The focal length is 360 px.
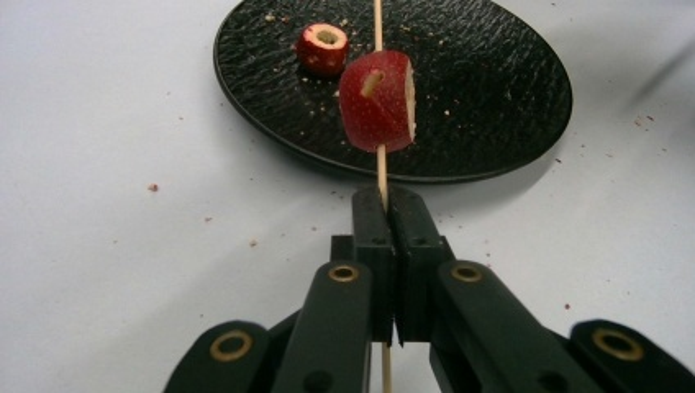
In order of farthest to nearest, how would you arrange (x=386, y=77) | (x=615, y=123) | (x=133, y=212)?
(x=615, y=123), (x=133, y=212), (x=386, y=77)

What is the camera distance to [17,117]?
0.18 m

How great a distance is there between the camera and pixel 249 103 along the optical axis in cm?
17.1

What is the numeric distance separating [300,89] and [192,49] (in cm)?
8.9

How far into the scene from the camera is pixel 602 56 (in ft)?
0.89

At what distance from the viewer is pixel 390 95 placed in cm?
8.9

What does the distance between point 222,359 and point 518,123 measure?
0.19 meters

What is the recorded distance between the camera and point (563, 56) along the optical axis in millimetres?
267

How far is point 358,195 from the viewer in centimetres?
10.3

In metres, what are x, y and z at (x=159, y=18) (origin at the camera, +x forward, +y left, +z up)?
(0.248, 0.132, 0.125)

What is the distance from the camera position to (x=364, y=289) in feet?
0.22

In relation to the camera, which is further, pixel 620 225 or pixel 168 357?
pixel 620 225

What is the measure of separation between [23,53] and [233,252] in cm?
19.6

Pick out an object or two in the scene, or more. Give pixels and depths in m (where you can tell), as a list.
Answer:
- thin wooden skewer (379,167)
- red fruit slice (377,100): 0.088 m

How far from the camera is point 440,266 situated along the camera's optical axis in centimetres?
7.3

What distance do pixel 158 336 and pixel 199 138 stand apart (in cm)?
10.0

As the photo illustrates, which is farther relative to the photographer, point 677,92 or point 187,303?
point 677,92

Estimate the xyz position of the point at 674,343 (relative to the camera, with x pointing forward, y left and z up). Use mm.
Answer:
(142, -131, -59)
